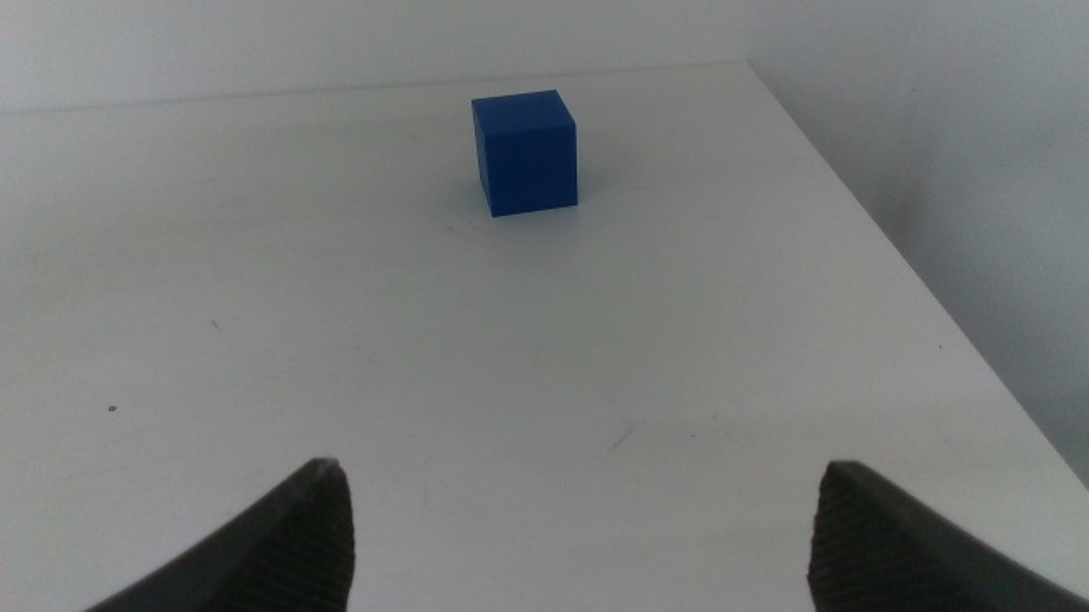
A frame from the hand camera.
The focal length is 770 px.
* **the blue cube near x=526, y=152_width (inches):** 2.1
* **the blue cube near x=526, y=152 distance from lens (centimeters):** 42.5
